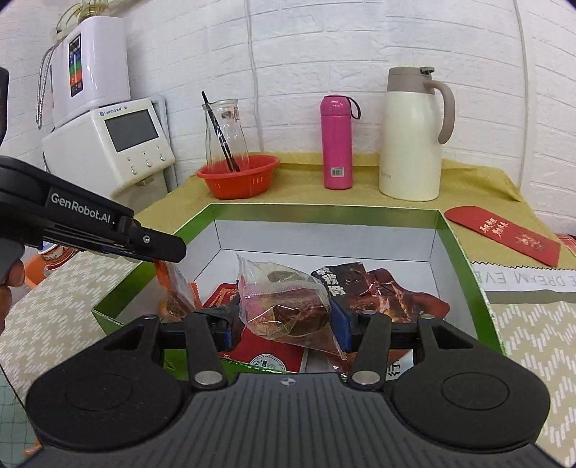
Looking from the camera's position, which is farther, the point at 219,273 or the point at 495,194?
the point at 495,194

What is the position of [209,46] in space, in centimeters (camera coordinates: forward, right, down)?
(55.0, -20.6, -48.6)

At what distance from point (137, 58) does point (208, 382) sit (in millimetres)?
922

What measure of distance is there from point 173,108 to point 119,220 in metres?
0.702

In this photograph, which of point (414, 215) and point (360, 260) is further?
point (360, 260)

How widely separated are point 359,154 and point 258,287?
1.690ft

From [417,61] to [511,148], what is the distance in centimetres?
30.0

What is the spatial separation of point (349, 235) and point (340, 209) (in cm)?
3.4

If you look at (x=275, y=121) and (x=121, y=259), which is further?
(x=275, y=121)

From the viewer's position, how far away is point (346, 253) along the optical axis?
12.26 inches

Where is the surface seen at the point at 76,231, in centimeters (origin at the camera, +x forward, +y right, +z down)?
(9.5, -9.7, -0.1)

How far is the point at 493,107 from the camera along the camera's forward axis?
1.388 ft

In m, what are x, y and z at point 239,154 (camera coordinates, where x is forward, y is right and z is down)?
(0.553, -0.105, -0.170)

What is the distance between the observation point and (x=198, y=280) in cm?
30.1

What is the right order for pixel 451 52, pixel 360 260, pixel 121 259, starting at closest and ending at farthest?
pixel 360 260
pixel 121 259
pixel 451 52

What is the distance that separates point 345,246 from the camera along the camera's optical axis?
307 millimetres

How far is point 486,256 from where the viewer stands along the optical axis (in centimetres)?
28.7

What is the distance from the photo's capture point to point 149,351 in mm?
62

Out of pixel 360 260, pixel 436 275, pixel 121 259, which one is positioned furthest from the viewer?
pixel 121 259

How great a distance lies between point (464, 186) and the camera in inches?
19.88

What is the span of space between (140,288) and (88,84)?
0.627 m

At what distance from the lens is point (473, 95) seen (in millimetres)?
430

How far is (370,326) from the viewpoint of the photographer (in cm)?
8.2
